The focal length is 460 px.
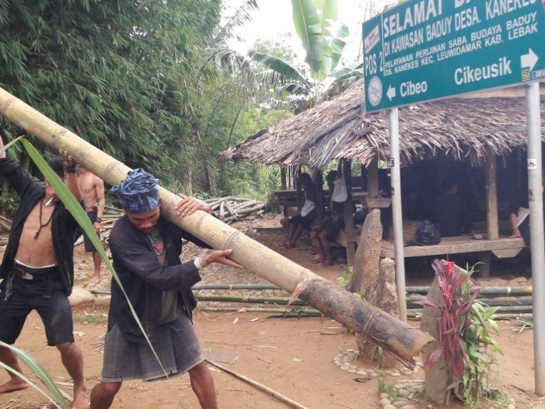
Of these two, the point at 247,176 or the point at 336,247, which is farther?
the point at 247,176

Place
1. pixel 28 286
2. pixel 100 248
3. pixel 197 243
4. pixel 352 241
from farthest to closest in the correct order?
pixel 352 241 → pixel 28 286 → pixel 197 243 → pixel 100 248

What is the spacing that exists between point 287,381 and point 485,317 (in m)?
1.63

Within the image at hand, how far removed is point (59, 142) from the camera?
2.52m

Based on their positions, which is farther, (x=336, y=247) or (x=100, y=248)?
(x=336, y=247)

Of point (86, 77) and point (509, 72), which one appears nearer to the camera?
point (509, 72)

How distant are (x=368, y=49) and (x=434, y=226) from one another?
10.5 ft

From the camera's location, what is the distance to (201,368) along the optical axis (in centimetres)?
262

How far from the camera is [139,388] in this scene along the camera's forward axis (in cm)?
355

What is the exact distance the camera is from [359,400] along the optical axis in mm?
3346

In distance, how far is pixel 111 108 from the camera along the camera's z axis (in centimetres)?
944

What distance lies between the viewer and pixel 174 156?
43.4 ft

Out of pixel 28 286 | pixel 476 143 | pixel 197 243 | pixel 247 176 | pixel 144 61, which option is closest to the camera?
pixel 197 243

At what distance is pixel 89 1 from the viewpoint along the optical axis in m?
8.14

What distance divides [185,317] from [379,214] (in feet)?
7.54

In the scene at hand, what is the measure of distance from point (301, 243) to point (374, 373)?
18.3ft

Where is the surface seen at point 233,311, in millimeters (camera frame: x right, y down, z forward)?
(-465, 1287, 5584)

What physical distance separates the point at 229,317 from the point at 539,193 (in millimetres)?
3563

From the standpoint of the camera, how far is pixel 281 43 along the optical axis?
22.4m

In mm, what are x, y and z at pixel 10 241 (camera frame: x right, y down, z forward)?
(-1684, 239, 2994)

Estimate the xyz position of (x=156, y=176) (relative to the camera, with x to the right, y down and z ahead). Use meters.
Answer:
(-2.90, -0.70, 11.60)

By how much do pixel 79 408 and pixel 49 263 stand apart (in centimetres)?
96

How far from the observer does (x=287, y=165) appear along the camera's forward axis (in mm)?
7212
